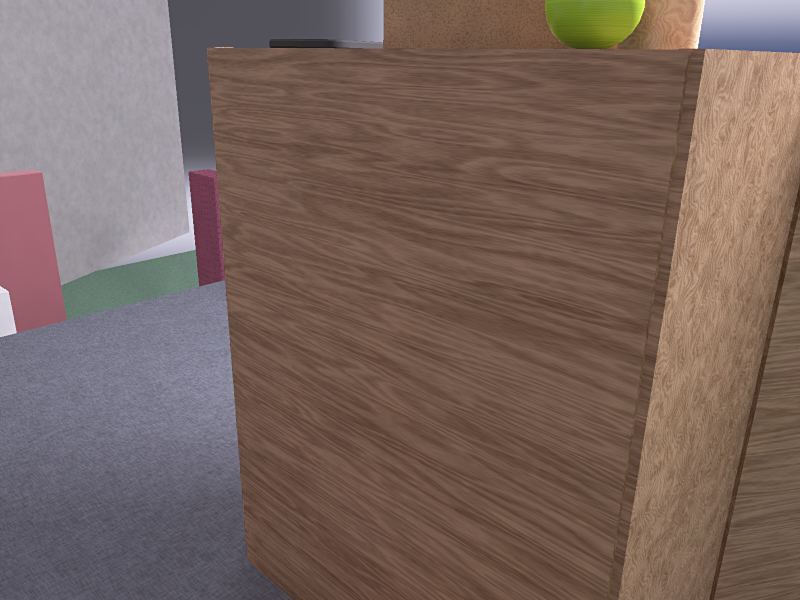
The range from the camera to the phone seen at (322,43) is 612 mm.
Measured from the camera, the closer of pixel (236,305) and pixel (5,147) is pixel (236,305).
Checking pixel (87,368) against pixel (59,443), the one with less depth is pixel (59,443).
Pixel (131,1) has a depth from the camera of 4952 mm.
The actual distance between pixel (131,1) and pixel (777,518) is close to 5449 mm.
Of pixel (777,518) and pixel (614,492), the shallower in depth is pixel (614,492).
